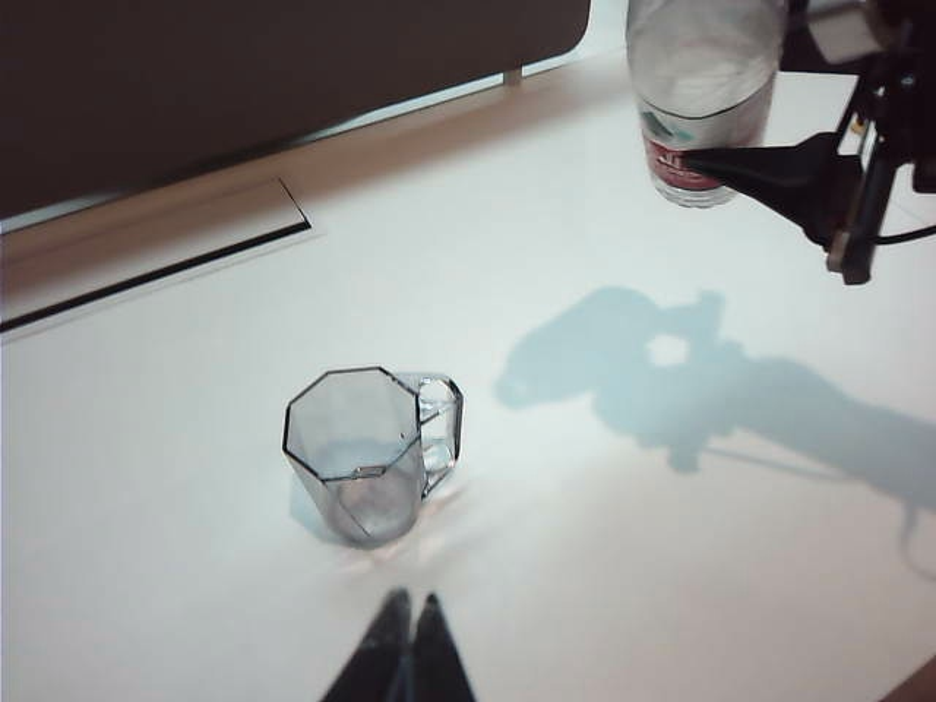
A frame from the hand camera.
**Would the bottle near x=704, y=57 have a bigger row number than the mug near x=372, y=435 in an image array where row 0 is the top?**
no

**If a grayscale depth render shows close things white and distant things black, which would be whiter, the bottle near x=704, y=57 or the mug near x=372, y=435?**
the bottle

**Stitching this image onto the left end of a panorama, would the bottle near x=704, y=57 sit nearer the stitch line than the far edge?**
yes

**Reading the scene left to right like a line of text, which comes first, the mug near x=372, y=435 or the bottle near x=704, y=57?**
the mug

